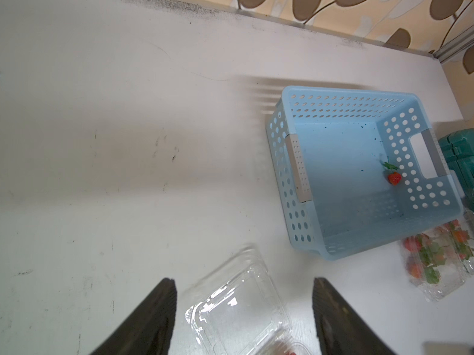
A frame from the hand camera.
Q: would 20cm of forward travel leave the gripper short of the blue basket seen at 334,131
a) Yes
b) No
A: a) Yes
Q: Is the tool tip left of the blue basket seen at 334,131?
a) No
b) Yes
A: b) Yes
